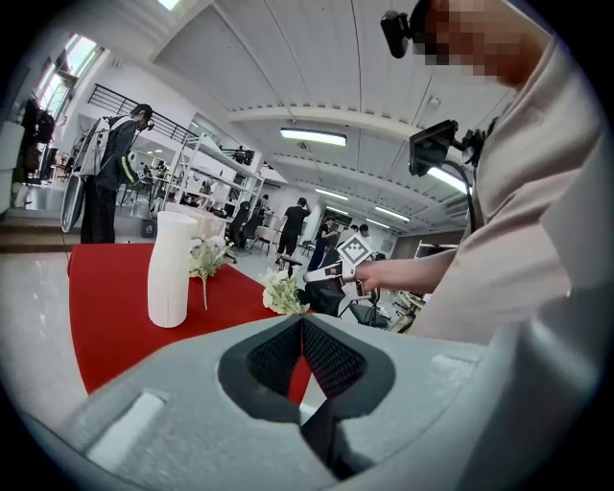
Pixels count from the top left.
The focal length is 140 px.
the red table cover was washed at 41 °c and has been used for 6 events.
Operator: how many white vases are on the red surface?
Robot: there is one white vase.
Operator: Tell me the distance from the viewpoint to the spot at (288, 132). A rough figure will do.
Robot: Approx. 2.2 meters
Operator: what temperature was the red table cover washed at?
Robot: it was washed at 41 °c.
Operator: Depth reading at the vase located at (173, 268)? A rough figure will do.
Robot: Approx. 0.2 meters
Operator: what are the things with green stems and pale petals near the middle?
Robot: white flowers
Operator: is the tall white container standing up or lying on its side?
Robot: standing upright
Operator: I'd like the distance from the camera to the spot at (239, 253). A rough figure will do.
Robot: Approx. 3.1 meters
